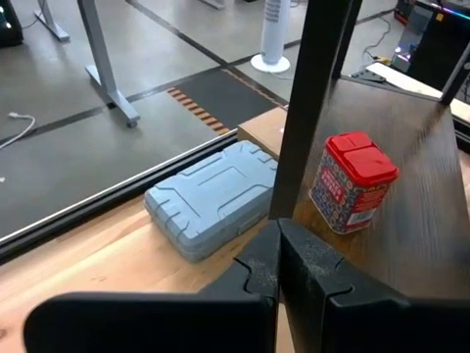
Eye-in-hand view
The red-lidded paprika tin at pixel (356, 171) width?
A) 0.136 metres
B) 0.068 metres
B) 0.068 metres
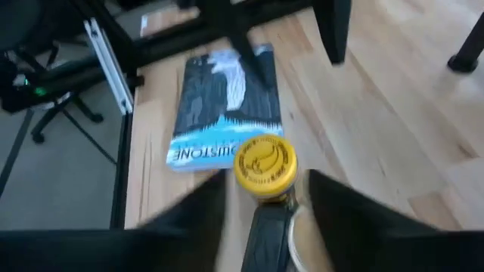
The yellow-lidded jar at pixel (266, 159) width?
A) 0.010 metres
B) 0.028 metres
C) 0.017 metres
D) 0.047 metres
D) 0.047 metres
